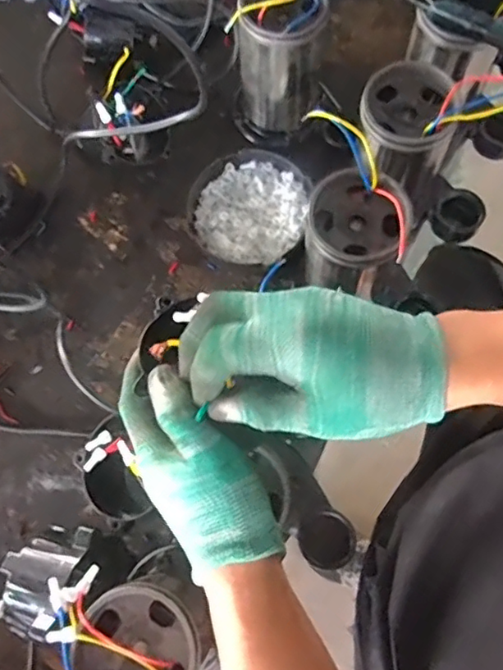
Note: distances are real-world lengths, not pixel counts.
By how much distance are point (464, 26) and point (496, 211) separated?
1085 mm

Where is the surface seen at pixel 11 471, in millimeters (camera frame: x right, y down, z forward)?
(-261, 149, 622)

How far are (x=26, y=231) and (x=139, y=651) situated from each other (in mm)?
483

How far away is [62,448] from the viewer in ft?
2.07

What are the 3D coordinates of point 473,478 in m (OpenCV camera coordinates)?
(0.156, 0.101, 0.396)

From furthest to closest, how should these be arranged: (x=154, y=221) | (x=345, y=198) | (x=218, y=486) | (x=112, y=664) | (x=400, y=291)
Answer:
1. (x=154, y=221)
2. (x=400, y=291)
3. (x=345, y=198)
4. (x=112, y=664)
5. (x=218, y=486)

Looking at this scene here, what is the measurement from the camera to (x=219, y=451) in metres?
0.33

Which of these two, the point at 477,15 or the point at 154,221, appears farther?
the point at 154,221

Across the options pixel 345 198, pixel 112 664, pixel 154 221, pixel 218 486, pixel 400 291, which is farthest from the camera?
pixel 154 221

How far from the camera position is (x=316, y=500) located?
559 mm

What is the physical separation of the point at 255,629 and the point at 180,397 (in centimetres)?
13.3

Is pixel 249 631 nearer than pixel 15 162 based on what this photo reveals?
Yes

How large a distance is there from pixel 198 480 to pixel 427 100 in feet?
1.42

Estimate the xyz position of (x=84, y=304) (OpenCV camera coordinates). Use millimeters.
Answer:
(-197, -36, 669)

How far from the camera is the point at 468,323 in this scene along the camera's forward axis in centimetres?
32.1

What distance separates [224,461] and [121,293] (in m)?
0.39

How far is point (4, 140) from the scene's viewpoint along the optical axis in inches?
29.31

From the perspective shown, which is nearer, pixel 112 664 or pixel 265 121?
pixel 112 664

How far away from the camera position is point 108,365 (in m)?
0.65

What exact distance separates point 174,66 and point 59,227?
264mm

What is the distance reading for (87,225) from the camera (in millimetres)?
700

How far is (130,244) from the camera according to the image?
686 millimetres

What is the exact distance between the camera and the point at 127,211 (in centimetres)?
69.8
